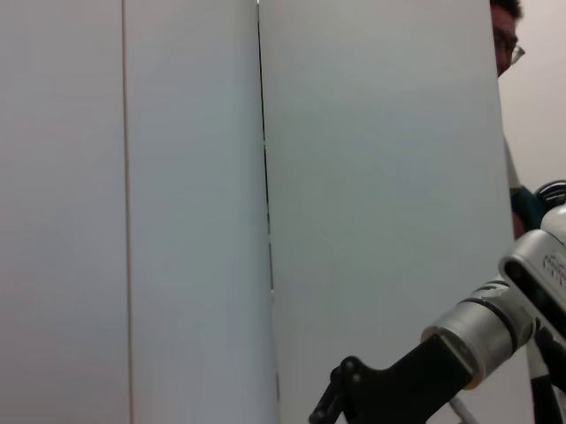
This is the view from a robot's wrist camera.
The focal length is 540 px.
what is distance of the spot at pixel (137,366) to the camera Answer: Approx. 0.584 m
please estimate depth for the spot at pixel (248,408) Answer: Approx. 0.820 m
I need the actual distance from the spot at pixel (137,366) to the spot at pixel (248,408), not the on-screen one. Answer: Approx. 0.290 m
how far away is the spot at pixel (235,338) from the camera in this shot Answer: Approx. 0.800 m
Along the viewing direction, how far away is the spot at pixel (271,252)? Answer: Approx. 0.935 m
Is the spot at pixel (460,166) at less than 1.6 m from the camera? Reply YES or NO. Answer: YES
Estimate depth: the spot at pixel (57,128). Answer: Approx. 0.499 m
